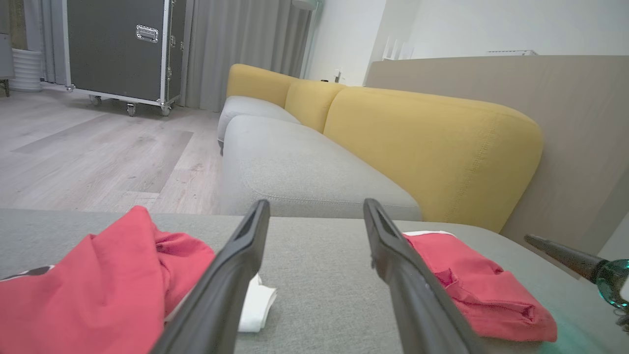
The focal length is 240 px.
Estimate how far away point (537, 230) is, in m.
0.747
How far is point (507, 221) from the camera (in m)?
0.820
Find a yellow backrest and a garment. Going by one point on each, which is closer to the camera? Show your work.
Yellow backrest: pixel (455, 146), depth: about 70.7 cm
Garment: pixel (505, 315), depth: about 21.7 cm
Compare the depths: 21.7 < 70.7
Answer: garment
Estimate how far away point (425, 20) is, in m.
1.612
